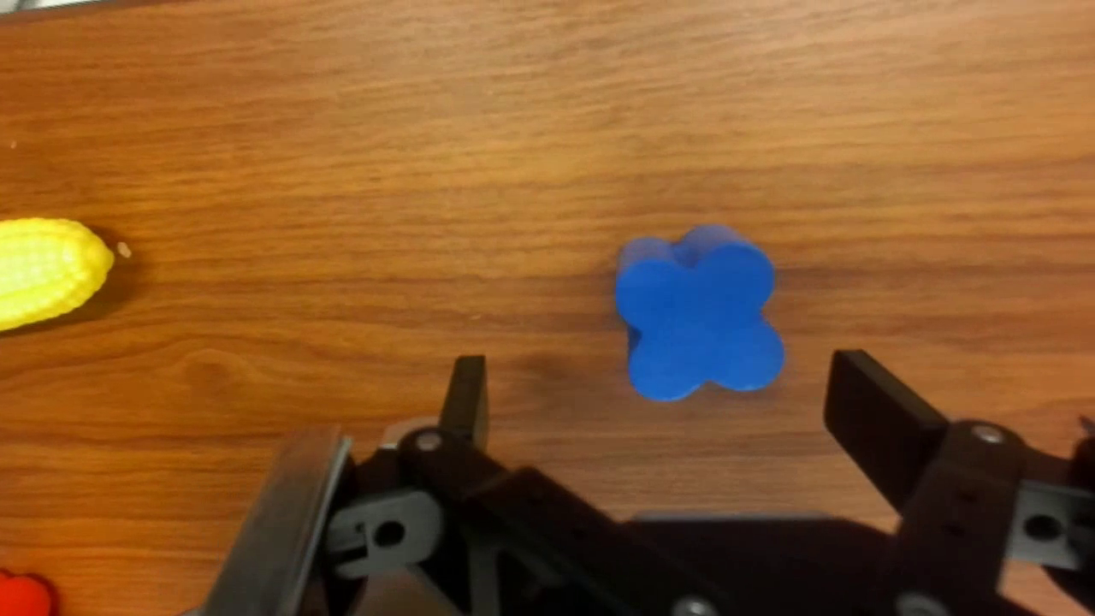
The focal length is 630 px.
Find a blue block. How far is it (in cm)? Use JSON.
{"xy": [694, 283], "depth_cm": 15.7}
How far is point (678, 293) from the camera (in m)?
0.16
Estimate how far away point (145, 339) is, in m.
0.22
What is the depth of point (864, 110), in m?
0.17
